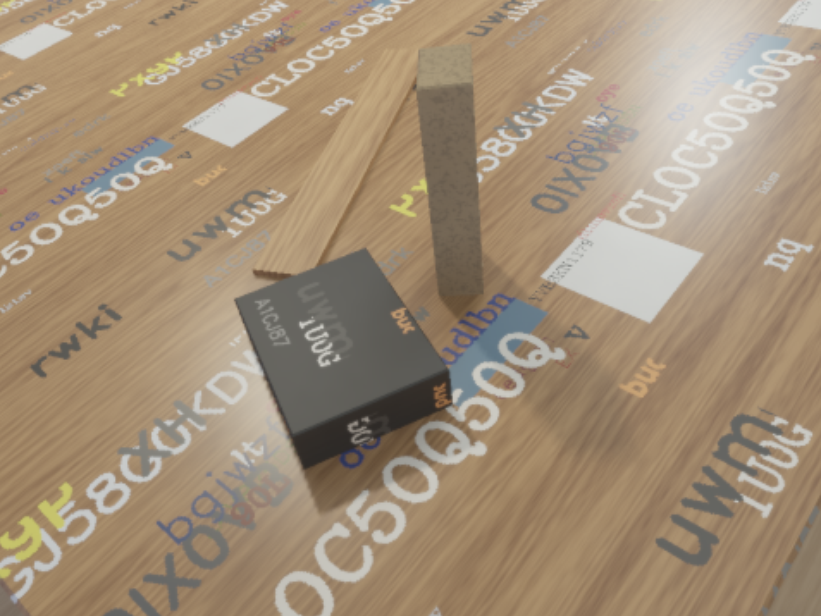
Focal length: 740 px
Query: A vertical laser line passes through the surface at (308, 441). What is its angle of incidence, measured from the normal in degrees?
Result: 89
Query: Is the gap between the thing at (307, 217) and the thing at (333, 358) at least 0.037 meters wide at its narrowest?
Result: No
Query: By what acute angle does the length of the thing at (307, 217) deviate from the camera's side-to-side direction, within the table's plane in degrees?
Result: 74
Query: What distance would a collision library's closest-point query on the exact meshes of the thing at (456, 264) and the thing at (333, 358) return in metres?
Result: 0.023
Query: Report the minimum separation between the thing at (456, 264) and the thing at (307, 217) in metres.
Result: 0.058
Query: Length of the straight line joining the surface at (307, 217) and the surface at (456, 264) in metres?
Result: 0.105
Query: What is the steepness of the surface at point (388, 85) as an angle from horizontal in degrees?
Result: 0
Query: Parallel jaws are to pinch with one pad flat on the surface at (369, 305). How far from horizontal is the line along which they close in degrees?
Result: 90
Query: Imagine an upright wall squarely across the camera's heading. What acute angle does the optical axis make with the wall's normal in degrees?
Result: 45
